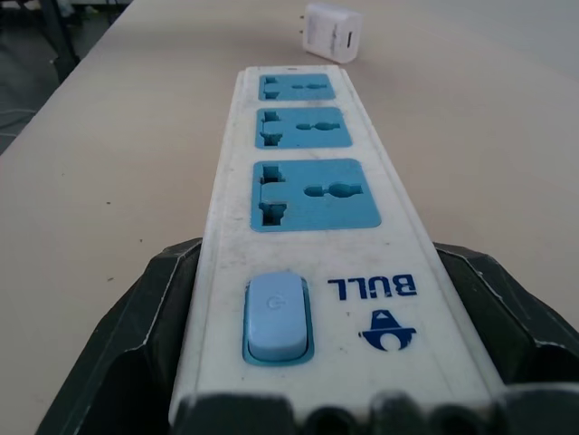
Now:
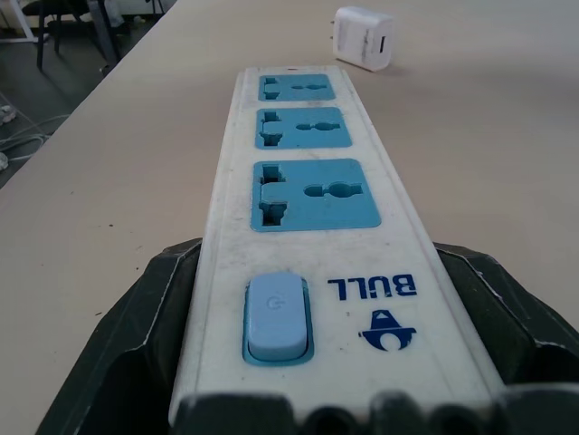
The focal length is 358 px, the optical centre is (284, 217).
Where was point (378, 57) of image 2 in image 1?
[346, 50]
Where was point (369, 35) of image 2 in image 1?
[337, 30]
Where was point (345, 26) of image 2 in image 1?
[314, 21]
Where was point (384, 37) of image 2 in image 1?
[351, 32]
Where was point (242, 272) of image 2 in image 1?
moved
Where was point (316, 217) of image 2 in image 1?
moved
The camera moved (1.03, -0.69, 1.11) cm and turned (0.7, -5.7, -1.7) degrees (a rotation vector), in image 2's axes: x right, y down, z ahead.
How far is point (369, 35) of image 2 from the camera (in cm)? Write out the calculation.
In image 1: (337, 30)
Lens distortion: small
Corrected for the turn = (337, 30) rotated by (-0.7, 5.7, 1.7) degrees = (379, 34)
Parallax in x = 379 - 369 = 10 px
Pixels from centre = 379 - 284 = 95 px
Depth = (focal length · move right - pixels from centre · move ahead) / parallax = (358 · 1.03 - 95 · 1.11) / 10 = (368.74 - 105.45) / 10 = 263.29 / 10 = 26.3 cm
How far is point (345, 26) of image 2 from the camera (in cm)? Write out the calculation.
In image 1: (314, 21)
Lens distortion: small
Corrected for the turn = (314, 21) rotated by (-0.7, 5.7, 1.7) degrees = (356, 25)
Parallax in x = 356 - 345 = 11 px
Pixels from centre = 356 - 284 = 72 px
Depth = (focal length · move right - pixels from centre · move ahead) / parallax = (358 · 1.03 - 72 · 1.11) / 11 = (368.74 - 79.92) / 11 = 288.82 / 11 = 26.3 cm
